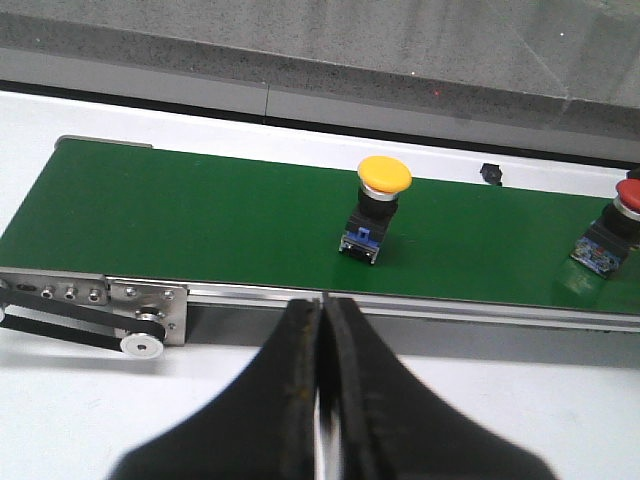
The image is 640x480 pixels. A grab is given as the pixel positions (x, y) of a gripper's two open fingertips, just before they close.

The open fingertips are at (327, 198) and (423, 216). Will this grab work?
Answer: Yes

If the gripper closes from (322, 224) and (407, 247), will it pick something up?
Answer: No

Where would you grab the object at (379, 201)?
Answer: [[336, 192], [414, 216]]

